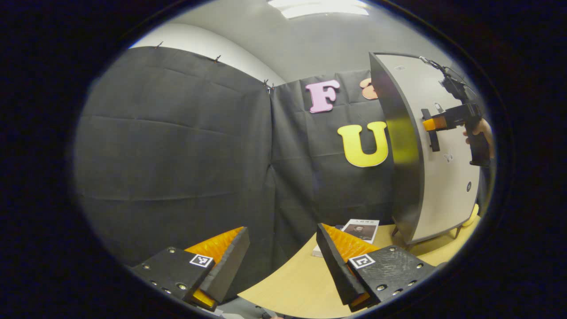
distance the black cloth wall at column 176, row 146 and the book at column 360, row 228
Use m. approximately 0.976 m
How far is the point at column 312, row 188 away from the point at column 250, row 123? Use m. approximately 0.683 m
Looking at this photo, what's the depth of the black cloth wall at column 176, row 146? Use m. approximately 0.536 m
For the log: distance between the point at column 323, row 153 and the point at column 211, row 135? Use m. approximately 0.717 m
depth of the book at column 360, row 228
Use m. approximately 0.520 m
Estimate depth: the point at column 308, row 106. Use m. approximately 1.030 m
